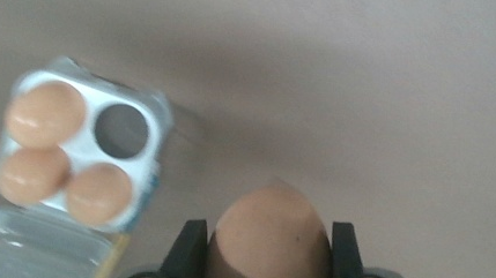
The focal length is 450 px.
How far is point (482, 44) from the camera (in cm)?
33.1
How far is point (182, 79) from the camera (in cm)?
33.4
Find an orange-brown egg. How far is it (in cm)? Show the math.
Location: (32, 174)
Edges: (31, 149), (33, 202)
Apparent size = √((33 − 31)² + (202 − 149)²) = 53 px
True size ≈ 3.5 cm
Depth = focal length × true size ÷ apparent size = 450 × 3.5 ÷ 53 = 29.7 cm
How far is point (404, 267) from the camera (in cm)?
36.2
